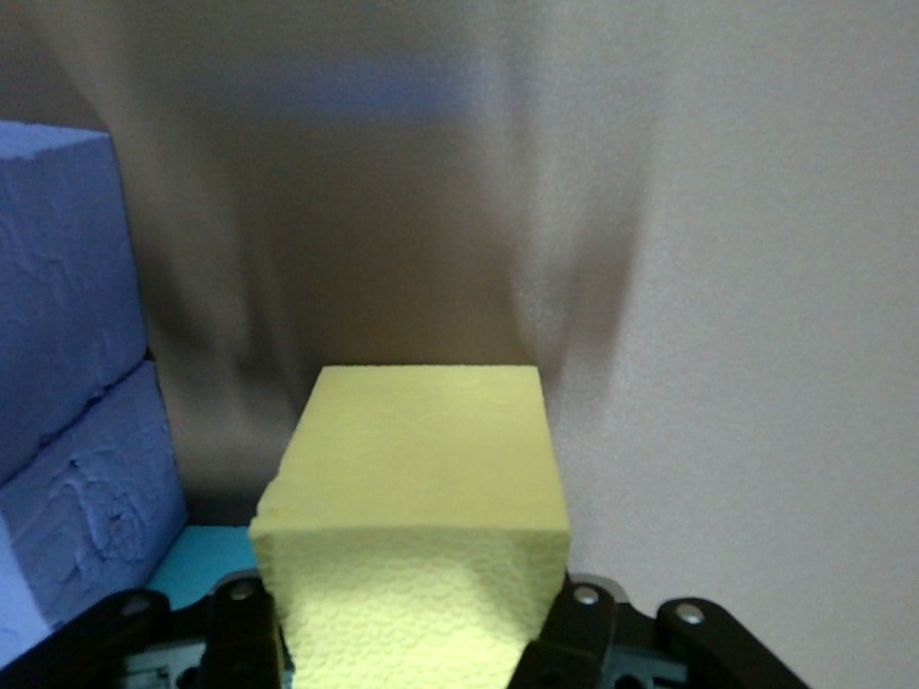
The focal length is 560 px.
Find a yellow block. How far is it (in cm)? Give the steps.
Pixel: (409, 530)
Opposite edges: (252, 527), (567, 527)
Apparent span = 567 - 252 = 315 px
Real span: about 5.8 cm
Depth = focal length * real span / apparent span = 560 * 5.8 / 315 = 10.3 cm
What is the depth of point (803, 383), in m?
0.157
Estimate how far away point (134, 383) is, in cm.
14.8
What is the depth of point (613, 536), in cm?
18.5
